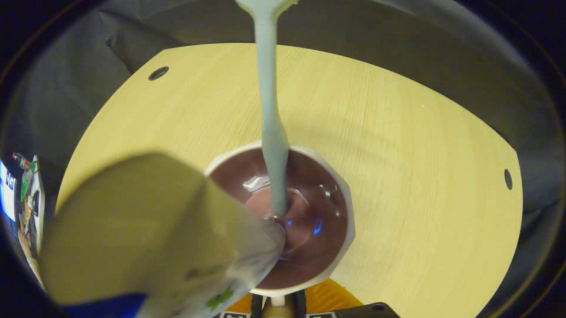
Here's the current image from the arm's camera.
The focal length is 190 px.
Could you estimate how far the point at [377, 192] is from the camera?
0.179 meters.

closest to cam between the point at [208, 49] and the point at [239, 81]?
The point at [239, 81].

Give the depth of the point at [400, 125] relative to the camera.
0.217 meters.

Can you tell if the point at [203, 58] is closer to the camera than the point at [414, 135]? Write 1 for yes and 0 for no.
0

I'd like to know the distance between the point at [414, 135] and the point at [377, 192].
0.115 meters.

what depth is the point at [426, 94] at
0.250 meters.

